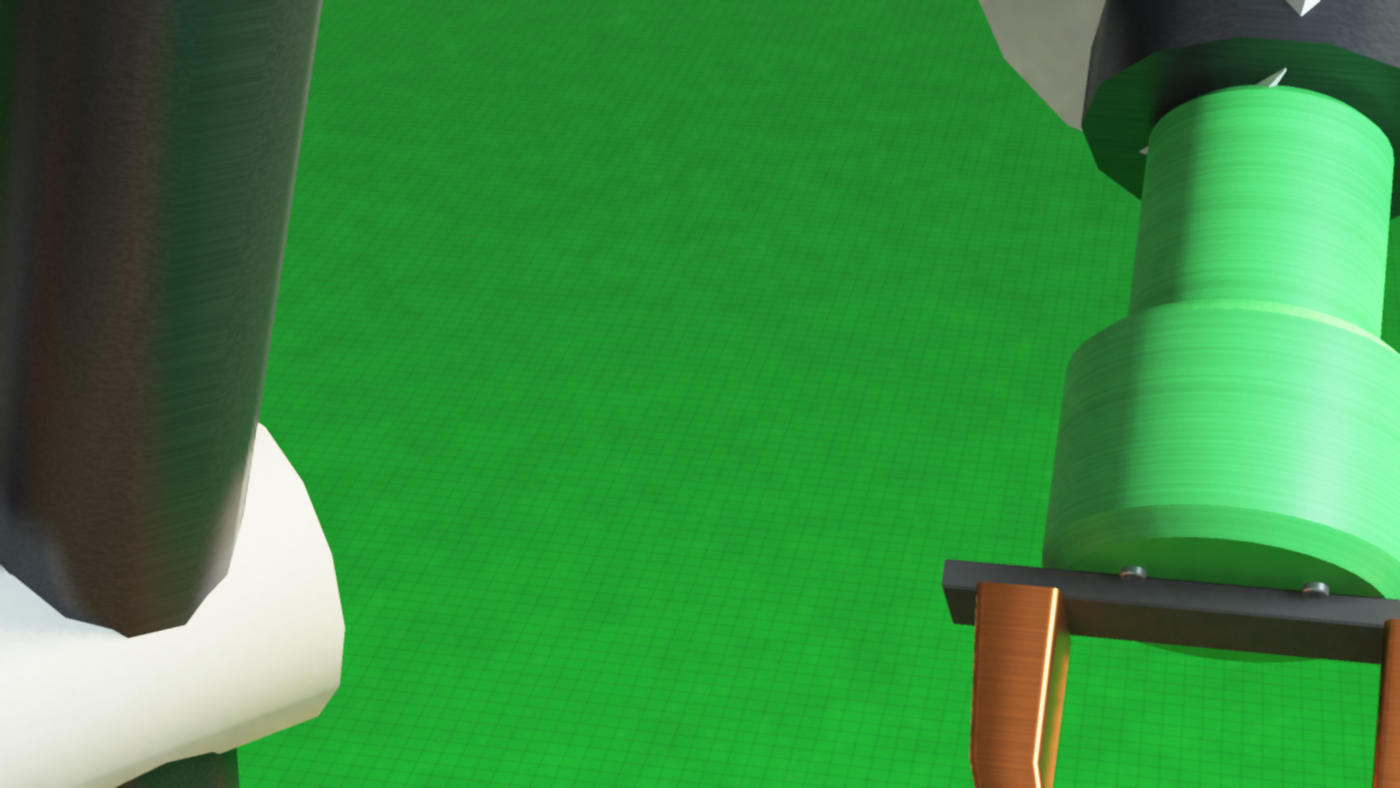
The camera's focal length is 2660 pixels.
### How far is pixel <930, 409> from where the picture was taken? Give it in m. Digits only.
2.74

### How far is pixel <272, 358> from where the picture was taken? Give it in m. Digits only.
2.84

### How far is pixel <518, 8> from where the picture was taken? Give it in m. Digits only.
3.94

### How far is pixel <1191, 590> from where the picture was taken? Give it in m. Digits only.
0.51

### How far is pixel <114, 786> from where the picture was taken? Give it in m. Digits only.
0.77

### How far is pixel <284, 761> from where the picture was taken? Give it in m. Digits only.
2.15

### How far from the camera would you say pixel <326, 531> is? Give it in m. Digits only.
2.50

### What's the 3D distance pixel <518, 8> to pixel <1191, 590>? Give it in m. Digits only.
3.51

